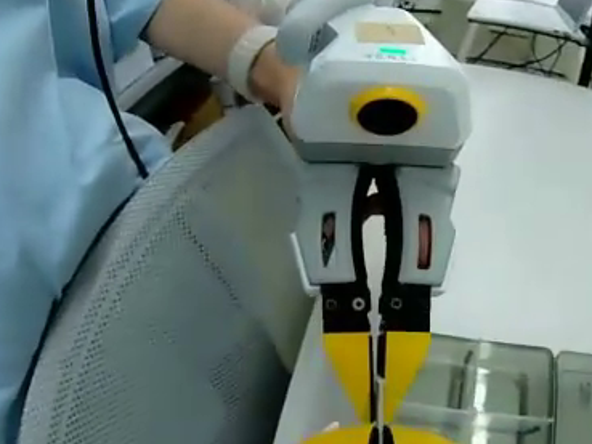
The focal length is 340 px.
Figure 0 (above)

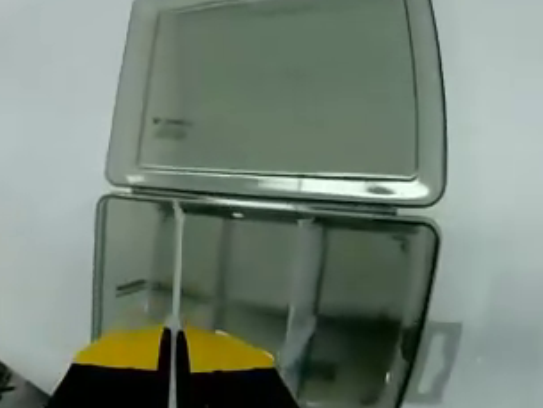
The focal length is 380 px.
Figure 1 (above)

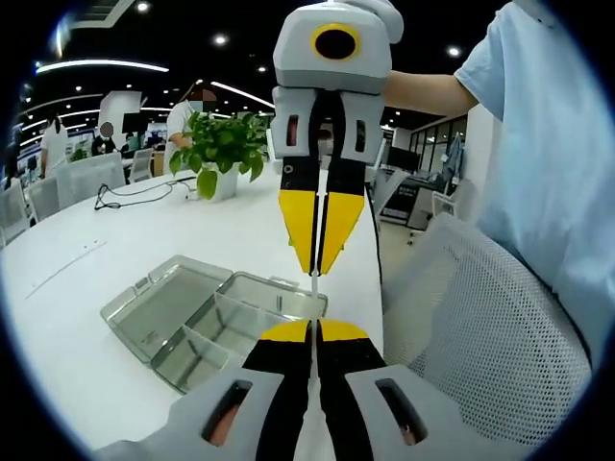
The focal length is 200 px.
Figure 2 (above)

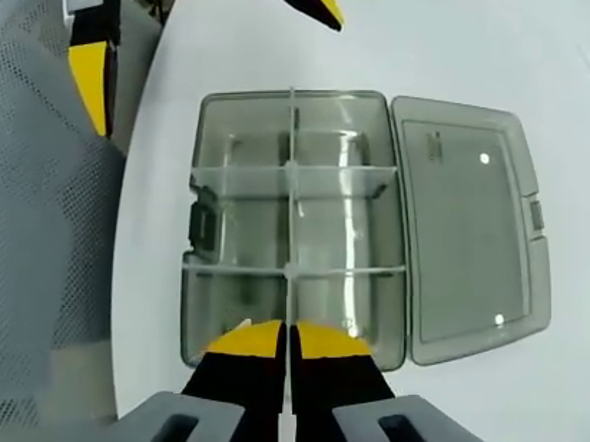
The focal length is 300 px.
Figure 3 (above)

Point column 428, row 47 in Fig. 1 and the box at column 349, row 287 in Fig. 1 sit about 12 cm from each other.
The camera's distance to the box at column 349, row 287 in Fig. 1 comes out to 19 cm.
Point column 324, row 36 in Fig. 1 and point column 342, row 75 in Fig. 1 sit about 2 cm from each other.
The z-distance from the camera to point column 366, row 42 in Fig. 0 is 11 cm.
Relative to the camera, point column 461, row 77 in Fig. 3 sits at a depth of 23 cm.
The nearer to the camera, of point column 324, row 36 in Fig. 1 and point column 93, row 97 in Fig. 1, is point column 324, row 36 in Fig. 1.
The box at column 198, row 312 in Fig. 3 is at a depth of 16 cm.
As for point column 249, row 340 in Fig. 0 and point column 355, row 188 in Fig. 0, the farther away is point column 249, row 340 in Fig. 0.
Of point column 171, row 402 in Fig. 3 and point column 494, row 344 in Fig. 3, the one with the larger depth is point column 494, row 344 in Fig. 3.
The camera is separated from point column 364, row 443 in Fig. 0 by 8 cm.
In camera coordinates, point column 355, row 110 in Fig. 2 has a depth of 12 cm.
